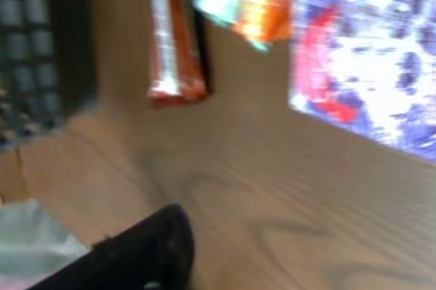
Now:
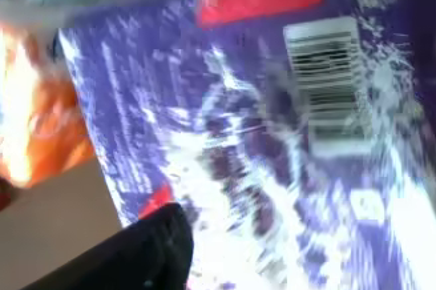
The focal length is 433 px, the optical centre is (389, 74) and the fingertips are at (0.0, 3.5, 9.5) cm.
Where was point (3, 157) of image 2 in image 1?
[246, 15]
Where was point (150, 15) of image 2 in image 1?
out of view
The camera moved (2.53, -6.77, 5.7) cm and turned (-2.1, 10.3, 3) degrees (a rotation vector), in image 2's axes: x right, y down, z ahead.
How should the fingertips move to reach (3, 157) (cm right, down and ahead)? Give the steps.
Match in image 1: (246, 15)
Lens distortion: small
Corrected for the turn = (246, 15) rotated by (2.1, -10.3, -3) degrees = (148, 4)
Disparity in y = 4 - 157 = -153 px
Pixels from centre = 4 - 74 = -70 px
Depth = (focal length × move down - pixels from centre × move ahead) / disparity = (433 × (-6.77) - (-70) × 5.7) / (-153) = (-2931.41 - (-399)) / (-153) = -2532.41 / (-153) = 16.6 cm
Right of the camera ≈ -15.0 cm
Down from the camera ≈ 3.2 cm
From the fingertips = (right, down, depth) - fingertips = (-15.0, 3.2, 16.6) - (0.0, 3.5, 9.5) = (-15.0, -0.3, 7.1) cm
Would the fingertips close on that exact spot? no
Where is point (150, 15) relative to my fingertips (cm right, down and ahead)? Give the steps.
Match in image 1: out of view, so can't triangulate
Depth by eye ≈ 11.1 cm
Right of the camera = (x - centre x) × depth / focal length = (150 - 389) × 11.1 / 433 = -6.1 cm
Down from the camera = (y - centre y) × depth / focal length = (15 - 74) × 11.1 / 433 = -1.5 cm
From the fingertips = (right, down, depth) - fingertips = (-6.1, -1.5, 11.1) - (0.0, 3.5, 9.5) = (-6.1, -5.0, 1.6) cm
Would the fingertips close on that exact spot? no
